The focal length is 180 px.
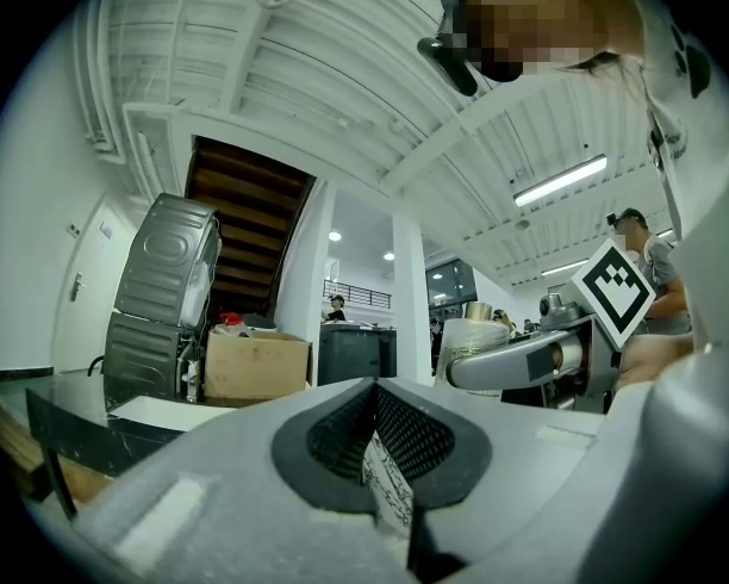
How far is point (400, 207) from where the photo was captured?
190.2 cm

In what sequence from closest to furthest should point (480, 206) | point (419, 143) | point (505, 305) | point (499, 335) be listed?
point (499, 335) < point (419, 143) < point (480, 206) < point (505, 305)

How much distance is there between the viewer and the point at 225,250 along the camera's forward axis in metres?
1.89

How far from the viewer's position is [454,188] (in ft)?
6.03

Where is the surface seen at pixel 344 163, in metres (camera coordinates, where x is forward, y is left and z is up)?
(1.463, 0.189, 1.194)

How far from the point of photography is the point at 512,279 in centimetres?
435.1

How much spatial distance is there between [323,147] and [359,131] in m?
0.35

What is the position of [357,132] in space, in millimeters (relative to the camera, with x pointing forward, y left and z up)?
(1304, 68, 1432)

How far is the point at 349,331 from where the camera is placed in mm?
1471

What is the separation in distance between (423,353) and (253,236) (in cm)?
223.2

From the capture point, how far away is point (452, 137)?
1144mm

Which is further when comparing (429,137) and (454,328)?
(429,137)

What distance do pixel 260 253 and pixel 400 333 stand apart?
1.98 m

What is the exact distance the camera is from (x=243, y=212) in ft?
5.52

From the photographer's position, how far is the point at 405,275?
1699 millimetres

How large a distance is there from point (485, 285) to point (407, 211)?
16.494 ft

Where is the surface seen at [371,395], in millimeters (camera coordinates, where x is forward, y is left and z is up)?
(96, -4, -60)

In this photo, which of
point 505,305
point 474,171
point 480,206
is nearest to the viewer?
point 474,171

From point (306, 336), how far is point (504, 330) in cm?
118.9

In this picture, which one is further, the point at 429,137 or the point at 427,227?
the point at 427,227

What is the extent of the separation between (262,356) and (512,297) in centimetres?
636.6

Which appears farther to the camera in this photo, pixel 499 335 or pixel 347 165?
pixel 347 165

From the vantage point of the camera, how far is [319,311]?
126.4 centimetres
